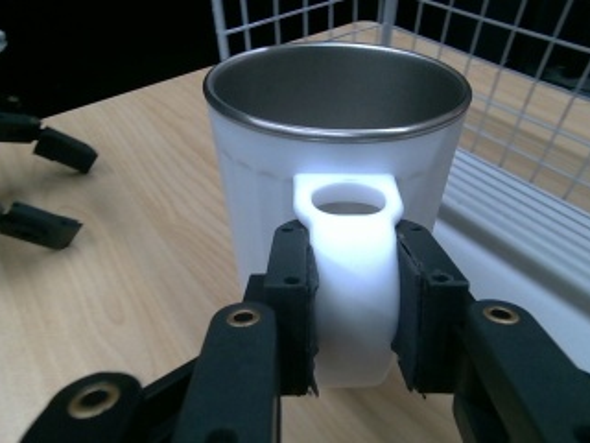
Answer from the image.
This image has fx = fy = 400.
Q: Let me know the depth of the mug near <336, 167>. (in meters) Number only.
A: 0.096
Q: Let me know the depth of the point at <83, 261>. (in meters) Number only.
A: 0.268
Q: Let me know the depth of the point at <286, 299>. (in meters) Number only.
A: 0.069
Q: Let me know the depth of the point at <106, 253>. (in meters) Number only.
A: 0.272
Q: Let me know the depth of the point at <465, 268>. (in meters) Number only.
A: 0.232
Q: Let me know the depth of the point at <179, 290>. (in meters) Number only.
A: 0.248
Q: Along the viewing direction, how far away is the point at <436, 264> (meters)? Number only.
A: 0.073
